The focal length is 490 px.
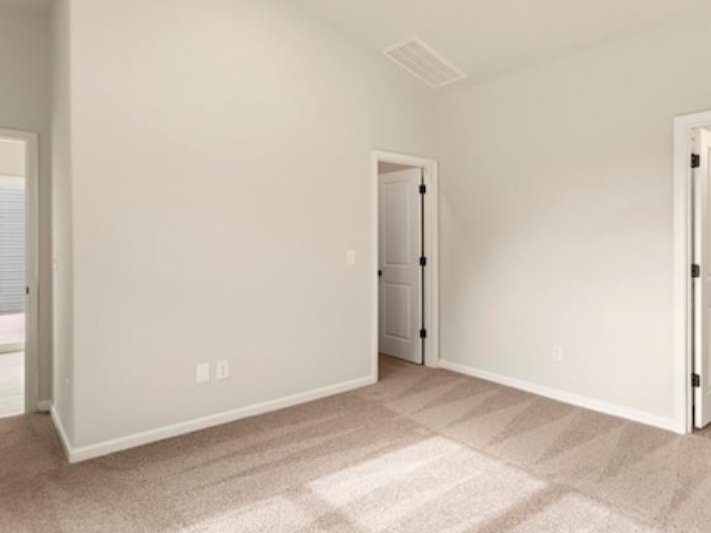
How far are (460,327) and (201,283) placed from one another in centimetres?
255

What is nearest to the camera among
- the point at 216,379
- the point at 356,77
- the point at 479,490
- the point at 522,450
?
the point at 479,490

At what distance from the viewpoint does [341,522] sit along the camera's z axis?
2.36 meters

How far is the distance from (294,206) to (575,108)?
238 cm

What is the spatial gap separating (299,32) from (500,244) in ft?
8.21

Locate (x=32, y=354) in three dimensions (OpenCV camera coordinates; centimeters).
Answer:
(-253, 68, 408)

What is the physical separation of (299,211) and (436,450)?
6.78ft

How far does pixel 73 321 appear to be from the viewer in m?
3.09

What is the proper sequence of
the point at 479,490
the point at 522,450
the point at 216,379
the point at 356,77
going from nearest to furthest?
the point at 479,490, the point at 522,450, the point at 216,379, the point at 356,77

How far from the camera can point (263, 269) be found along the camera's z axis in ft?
12.5

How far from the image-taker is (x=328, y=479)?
279 cm

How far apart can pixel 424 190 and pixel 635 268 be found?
2.20 metres

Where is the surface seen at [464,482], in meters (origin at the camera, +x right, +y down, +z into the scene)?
(0.60, 1.17, 2.69)

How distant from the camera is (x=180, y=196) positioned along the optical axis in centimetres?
340

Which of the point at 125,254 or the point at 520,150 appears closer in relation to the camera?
the point at 125,254

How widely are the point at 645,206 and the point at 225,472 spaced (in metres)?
3.28

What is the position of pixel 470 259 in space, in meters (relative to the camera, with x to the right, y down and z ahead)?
(1.13, -0.07, 4.68)

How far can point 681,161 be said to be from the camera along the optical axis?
3143 millimetres

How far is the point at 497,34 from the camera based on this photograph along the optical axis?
369 cm

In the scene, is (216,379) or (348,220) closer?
(216,379)

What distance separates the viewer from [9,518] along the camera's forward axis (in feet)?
8.17

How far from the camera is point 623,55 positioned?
3.43 metres

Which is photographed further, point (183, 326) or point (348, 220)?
point (348, 220)
